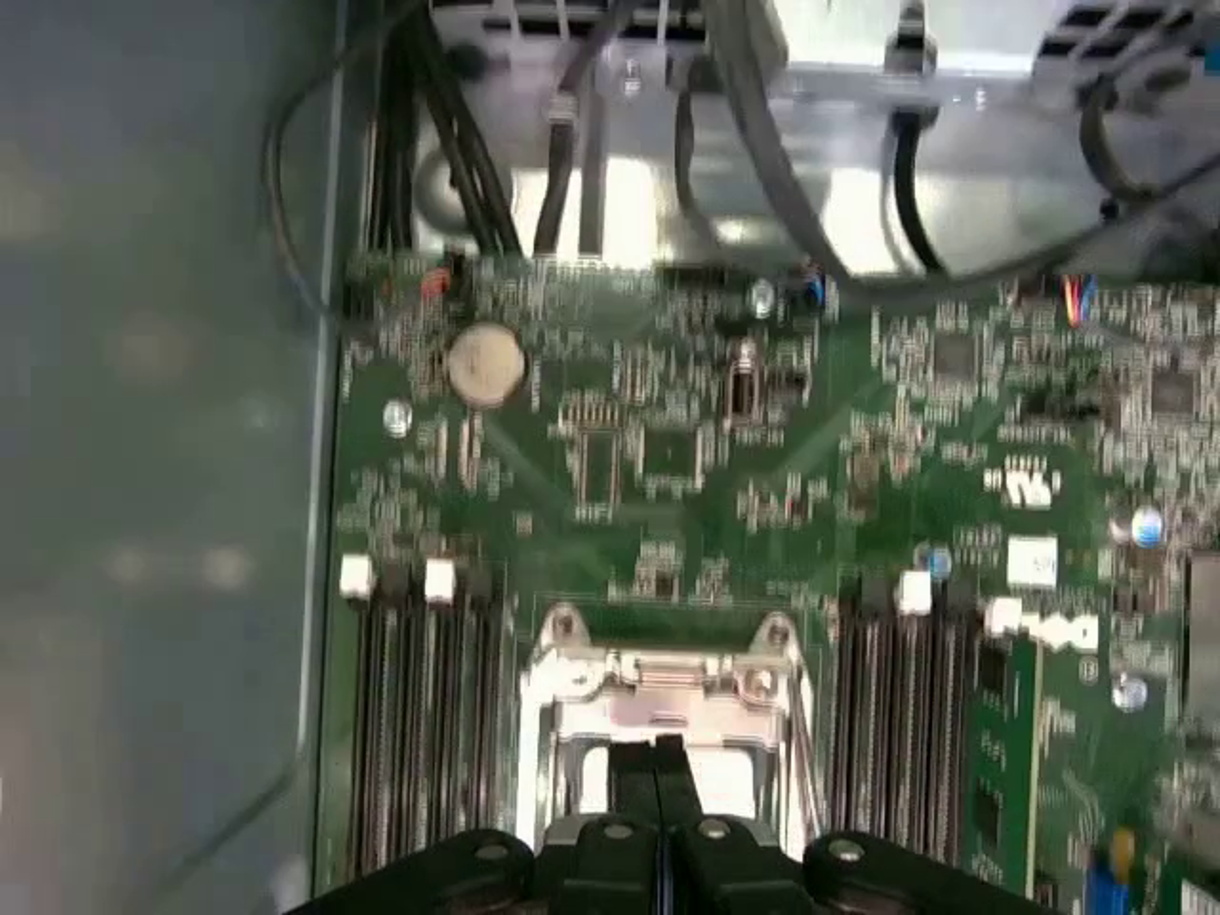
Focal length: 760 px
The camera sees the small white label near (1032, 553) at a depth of 0.20 meters.
